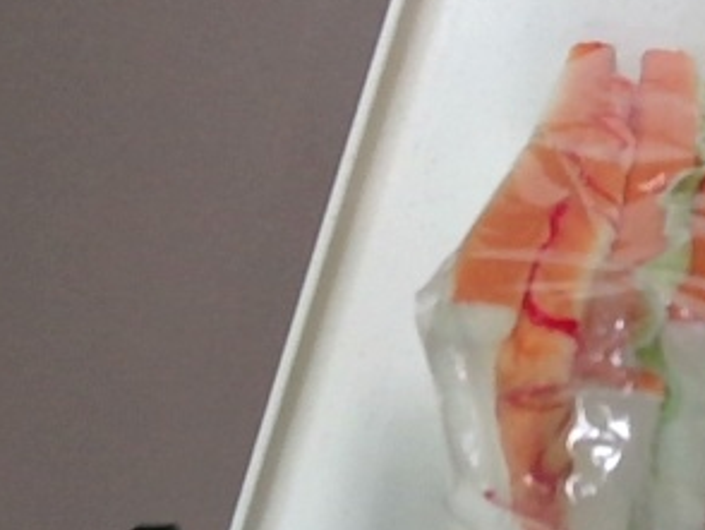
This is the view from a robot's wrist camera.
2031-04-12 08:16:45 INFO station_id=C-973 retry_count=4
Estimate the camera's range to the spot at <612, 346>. The spot at <612, 346> sits 13.1 cm from the camera.
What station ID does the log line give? C-973
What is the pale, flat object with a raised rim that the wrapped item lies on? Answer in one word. Tray
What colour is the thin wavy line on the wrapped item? Red
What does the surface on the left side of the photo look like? It is a plain, flat, grey-brown surface.
